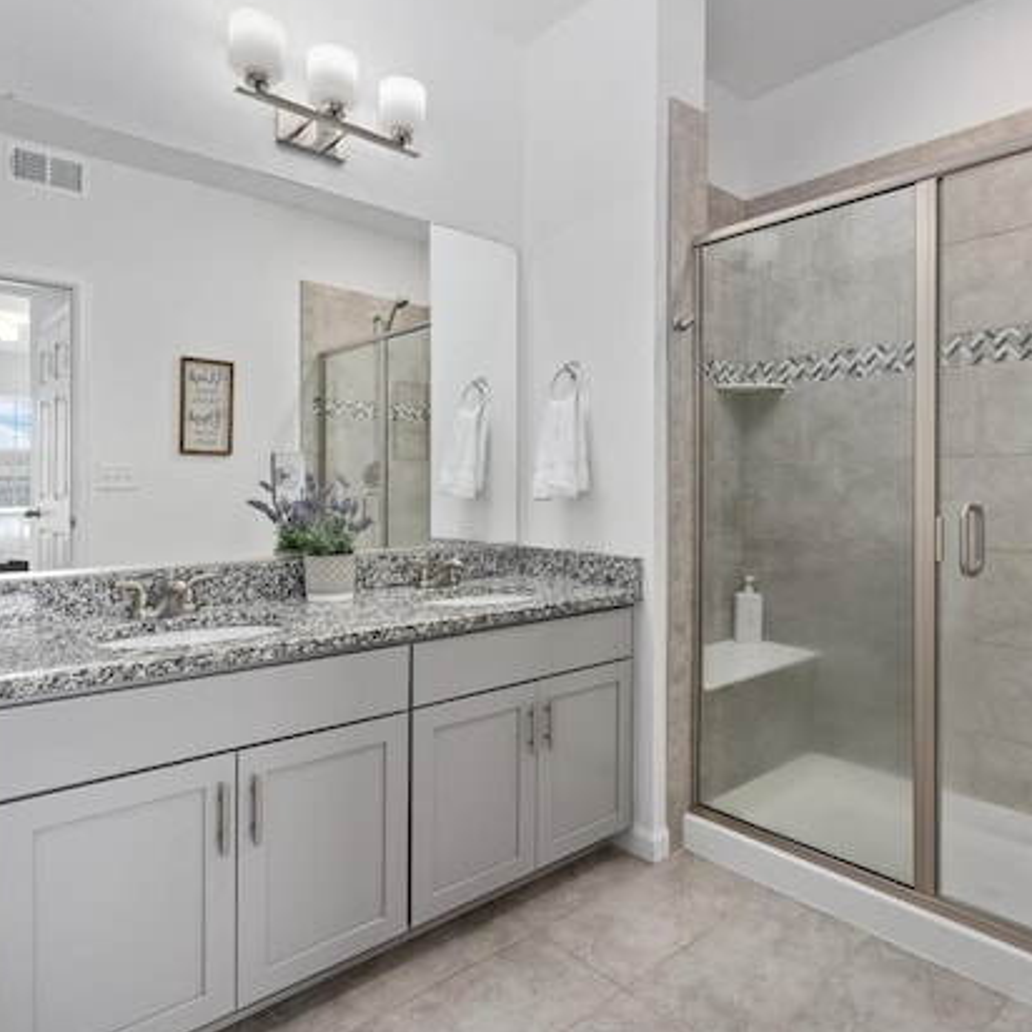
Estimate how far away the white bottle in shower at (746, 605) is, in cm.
236.5
